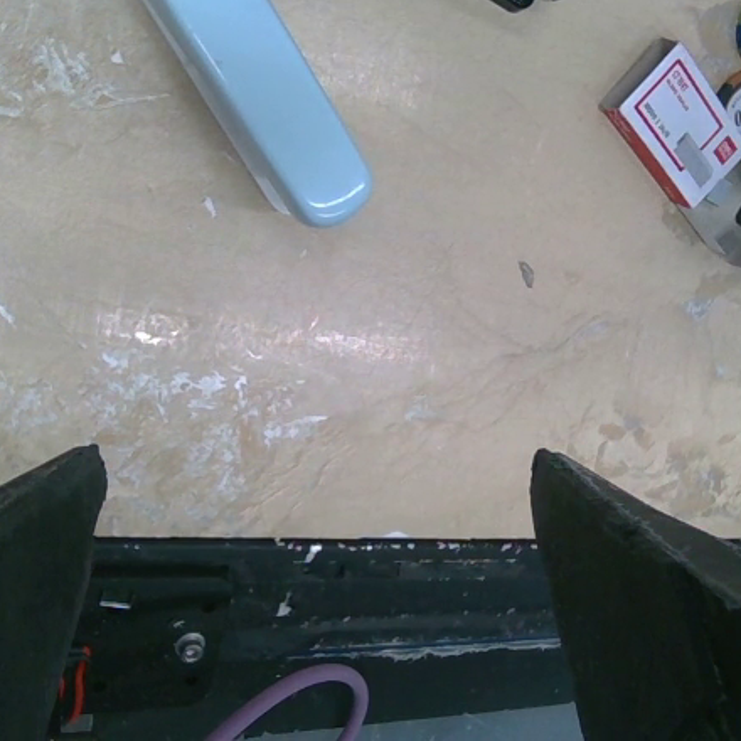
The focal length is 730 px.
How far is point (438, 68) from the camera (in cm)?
28.3
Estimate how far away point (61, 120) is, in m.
0.242
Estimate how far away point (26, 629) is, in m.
0.110
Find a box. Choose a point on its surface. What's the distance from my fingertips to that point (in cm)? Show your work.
Where the fingertips would meet: at (317, 462), depth: about 14.8 cm
Box: at (664, 110), depth: about 30.8 cm
Forward = object depth - fingertip depth = 30.8 - 14.8 = 16.0 cm
Right of the fingertips: about 14.0 cm
Down from the fingertips: about -12.4 cm
Distance = sqrt(forward^2 + right^2 + down^2) = sqrt(16.0^2 + 14.0^2 + (-12.4)^2) = 24.6 cm
